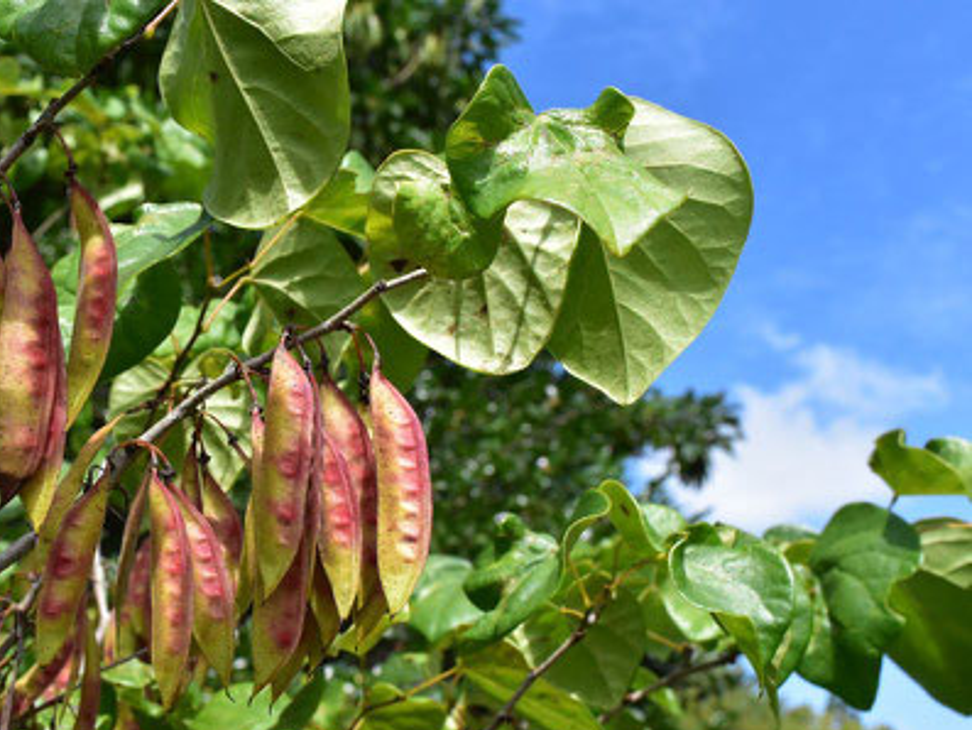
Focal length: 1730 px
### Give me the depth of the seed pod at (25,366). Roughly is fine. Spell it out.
Forty-five centimetres

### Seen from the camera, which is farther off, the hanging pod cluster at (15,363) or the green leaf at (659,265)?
The green leaf

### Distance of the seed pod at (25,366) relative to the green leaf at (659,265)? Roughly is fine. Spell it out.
Twenty centimetres

